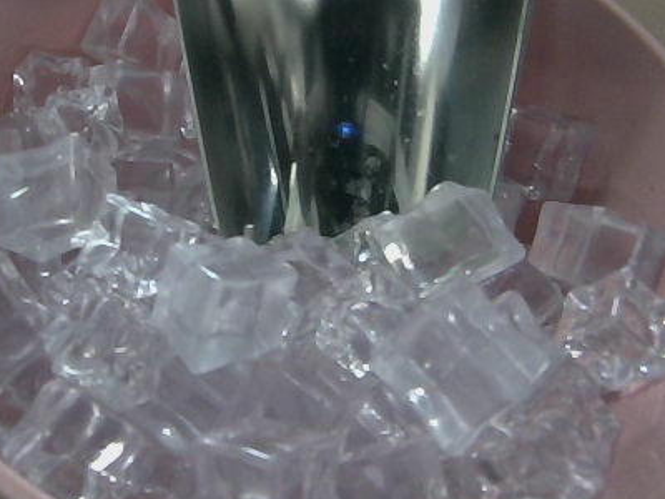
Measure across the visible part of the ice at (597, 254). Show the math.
Actual span ≈ 2.0 cm
Endpoints: (590, 282), (610, 212)
Span in pixels = sqrt((610 - 590)^2 + (282 - 212)^2) = 73 px
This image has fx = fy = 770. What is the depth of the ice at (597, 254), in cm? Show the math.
Depth = focal length * actual span / span in pixels = 770 * 2.0 / 73 = 21.1 cm
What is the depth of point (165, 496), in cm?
15.2
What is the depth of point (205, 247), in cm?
17.7
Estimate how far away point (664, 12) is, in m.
0.36
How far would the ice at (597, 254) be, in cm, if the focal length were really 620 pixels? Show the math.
Depth = focal length * actual span / span in pixels = 620 * 2.0 / 73 = 17.0 cm
